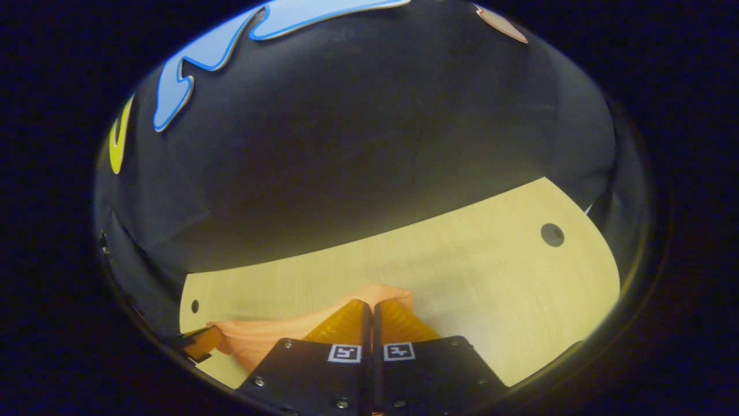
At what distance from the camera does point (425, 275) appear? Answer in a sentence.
Seen from the camera, point (425, 275) lies at a depth of 254 mm.
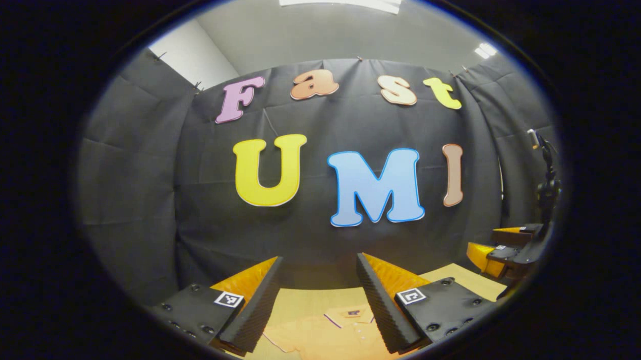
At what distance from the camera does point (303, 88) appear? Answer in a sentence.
Seen from the camera, point (303, 88) lies at a depth of 713 mm.
